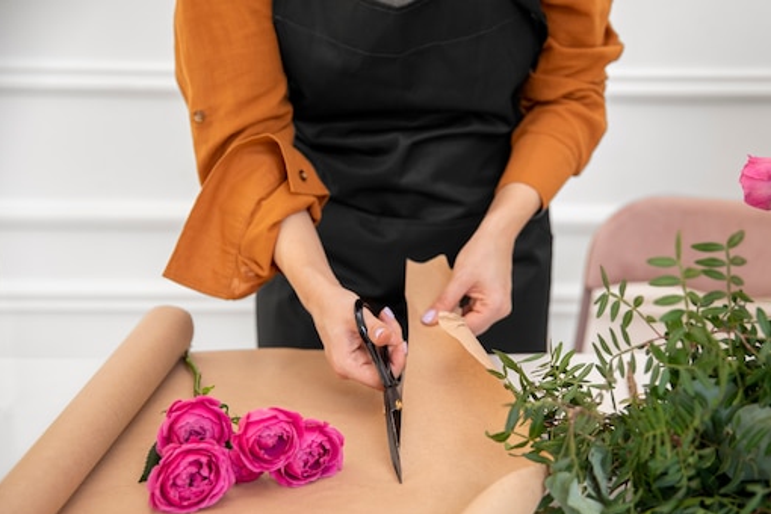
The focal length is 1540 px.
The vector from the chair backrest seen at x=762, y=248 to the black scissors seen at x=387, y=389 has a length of 3.1 ft.
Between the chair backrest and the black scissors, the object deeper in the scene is the chair backrest.
